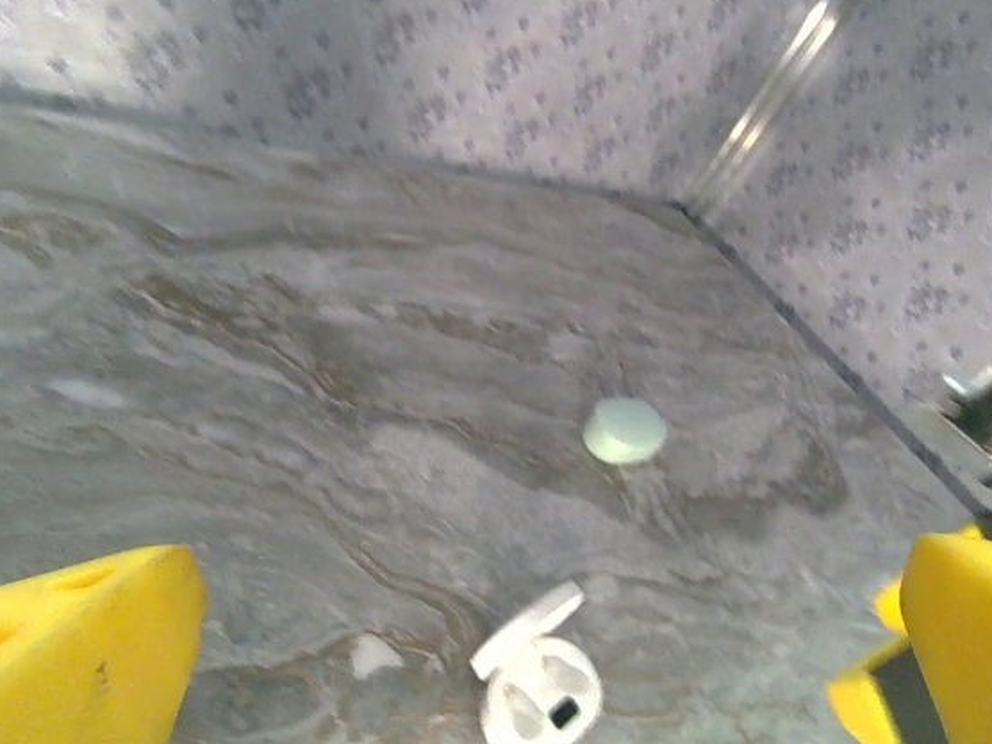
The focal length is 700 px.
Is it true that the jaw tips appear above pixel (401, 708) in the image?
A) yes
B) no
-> A) yes
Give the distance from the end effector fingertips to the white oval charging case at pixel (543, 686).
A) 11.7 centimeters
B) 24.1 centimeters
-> B) 24.1 centimeters
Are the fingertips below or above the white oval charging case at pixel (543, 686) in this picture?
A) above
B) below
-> A) above
